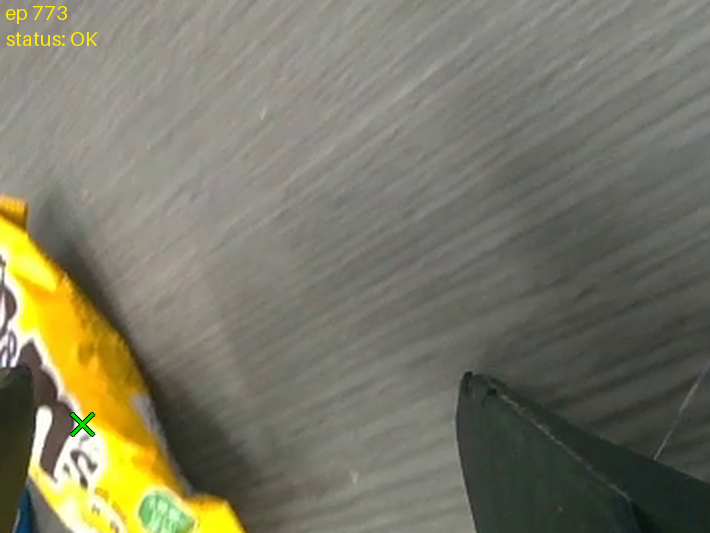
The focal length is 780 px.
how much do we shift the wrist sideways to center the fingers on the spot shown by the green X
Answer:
Looks like 1.6in to the left.
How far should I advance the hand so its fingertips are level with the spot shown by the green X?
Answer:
0.7in in the pointing direction.
